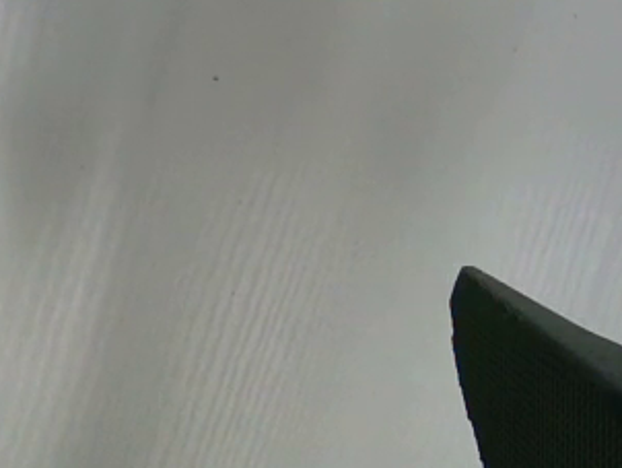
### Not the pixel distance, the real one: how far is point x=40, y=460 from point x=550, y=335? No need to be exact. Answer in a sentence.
From point x=40, y=460 to point x=550, y=335 it is 212 mm.

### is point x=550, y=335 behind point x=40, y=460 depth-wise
no

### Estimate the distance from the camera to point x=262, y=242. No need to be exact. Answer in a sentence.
Point x=262, y=242 has a depth from the camera of 279 mm.

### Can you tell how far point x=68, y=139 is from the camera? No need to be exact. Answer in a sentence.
Point x=68, y=139 has a depth from the camera of 251 mm.

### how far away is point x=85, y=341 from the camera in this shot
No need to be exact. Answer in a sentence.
The z-distance from the camera to point x=85, y=341 is 268 mm.

